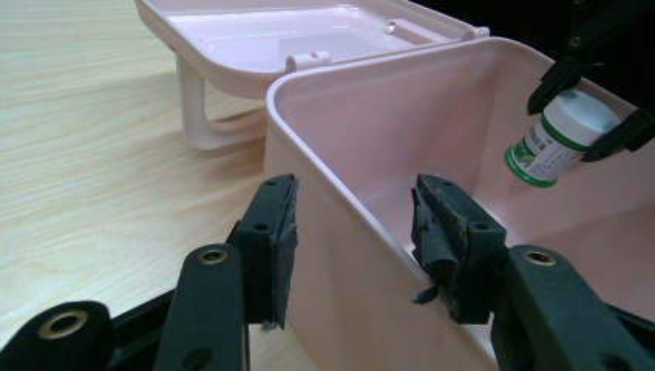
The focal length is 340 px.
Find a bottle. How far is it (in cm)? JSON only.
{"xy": [578, 119], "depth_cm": 19.6}
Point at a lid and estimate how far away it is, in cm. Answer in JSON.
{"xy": [251, 40], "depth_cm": 25.5}
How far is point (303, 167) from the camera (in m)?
0.106
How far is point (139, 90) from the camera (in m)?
0.306
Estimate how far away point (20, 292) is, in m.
0.177
